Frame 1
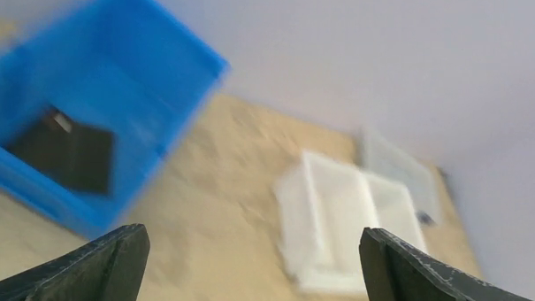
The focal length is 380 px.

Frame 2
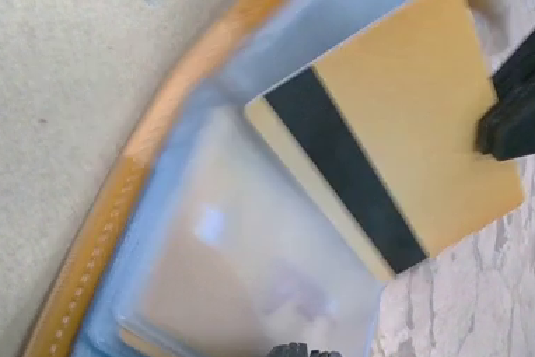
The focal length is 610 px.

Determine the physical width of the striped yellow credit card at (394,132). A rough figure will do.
5 cm

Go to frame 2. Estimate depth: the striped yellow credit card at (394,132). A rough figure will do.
15 cm

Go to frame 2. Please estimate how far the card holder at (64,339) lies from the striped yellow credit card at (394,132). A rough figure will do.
9 cm

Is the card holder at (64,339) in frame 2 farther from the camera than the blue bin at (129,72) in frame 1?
nope

